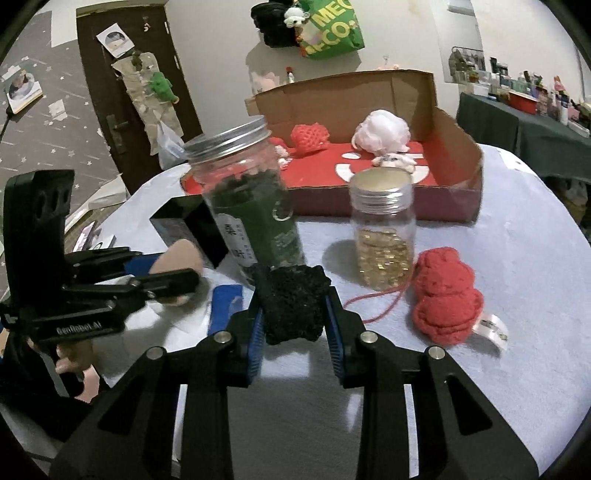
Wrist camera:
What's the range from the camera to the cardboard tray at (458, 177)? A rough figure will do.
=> 20cm from the camera.
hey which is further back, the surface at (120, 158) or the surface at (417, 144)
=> That would be the surface at (120, 158).
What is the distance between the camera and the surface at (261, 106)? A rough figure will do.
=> Estimated at 43cm.
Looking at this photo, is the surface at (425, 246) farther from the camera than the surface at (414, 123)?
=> No.
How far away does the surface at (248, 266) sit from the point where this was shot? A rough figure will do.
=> Looks like 16cm.
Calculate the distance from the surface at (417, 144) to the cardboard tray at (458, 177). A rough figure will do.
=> Roughly 19cm.
